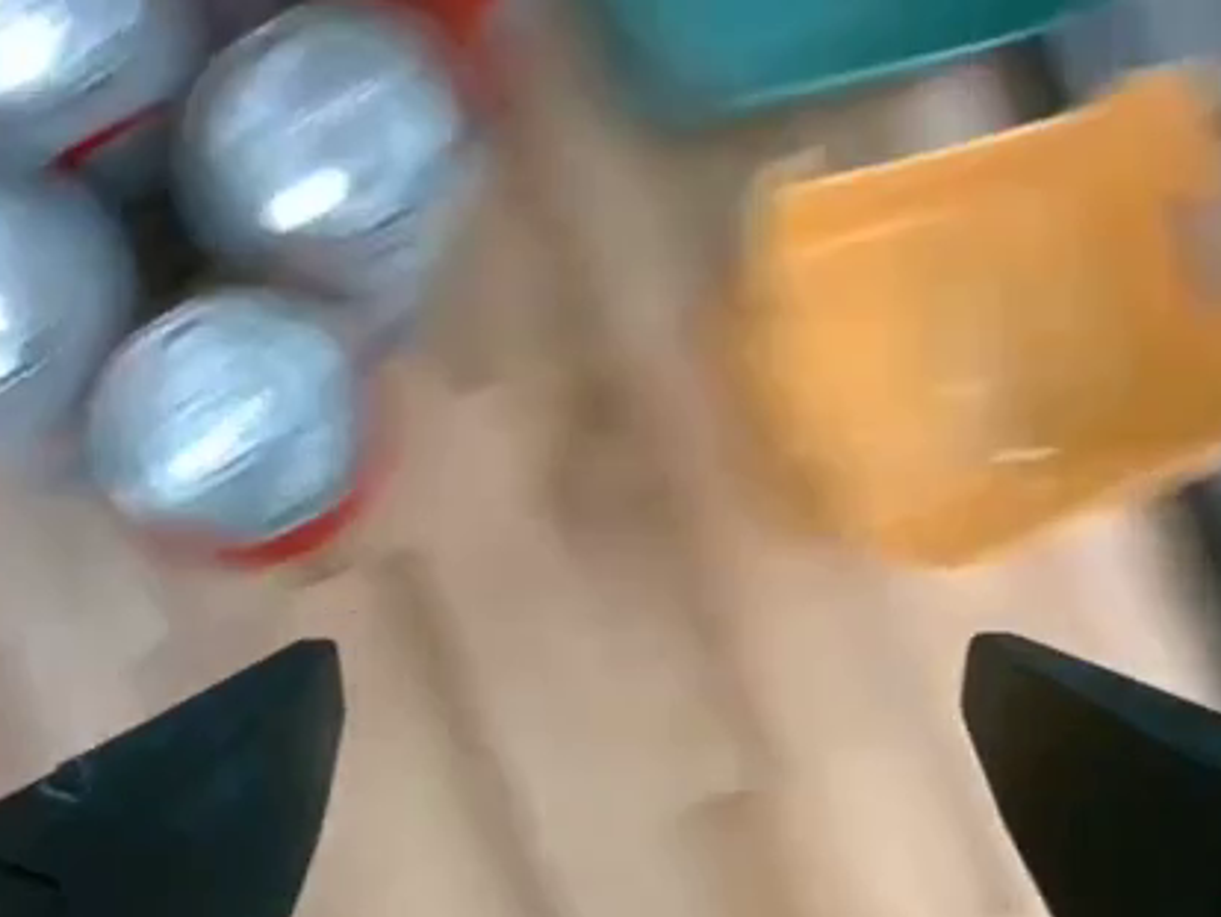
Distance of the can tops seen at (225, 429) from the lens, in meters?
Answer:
It's 0.20 m away.
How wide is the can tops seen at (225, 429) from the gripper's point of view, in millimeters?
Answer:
Maybe 57 mm.
